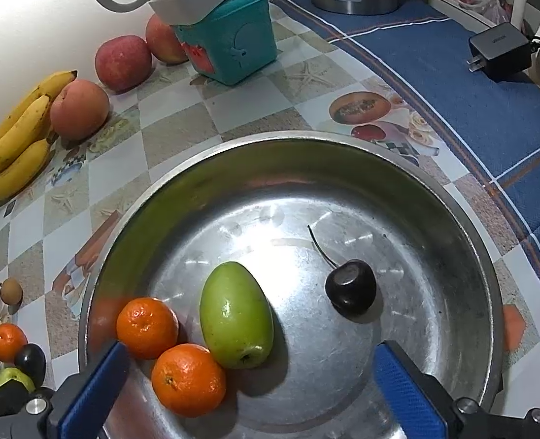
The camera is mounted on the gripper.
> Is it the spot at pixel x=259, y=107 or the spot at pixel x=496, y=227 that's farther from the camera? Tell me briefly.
The more distant is the spot at pixel x=259, y=107.
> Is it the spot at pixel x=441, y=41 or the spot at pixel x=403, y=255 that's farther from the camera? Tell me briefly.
The more distant is the spot at pixel x=441, y=41.
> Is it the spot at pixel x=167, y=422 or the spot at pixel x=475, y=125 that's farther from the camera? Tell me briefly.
The more distant is the spot at pixel x=475, y=125.
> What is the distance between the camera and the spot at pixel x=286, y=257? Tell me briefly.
About 18.2 centimetres.
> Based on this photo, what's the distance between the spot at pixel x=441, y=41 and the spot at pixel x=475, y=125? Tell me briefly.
Approximately 15.4 centimetres.
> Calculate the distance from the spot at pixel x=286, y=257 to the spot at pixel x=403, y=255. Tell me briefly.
Roughly 7.1 centimetres.
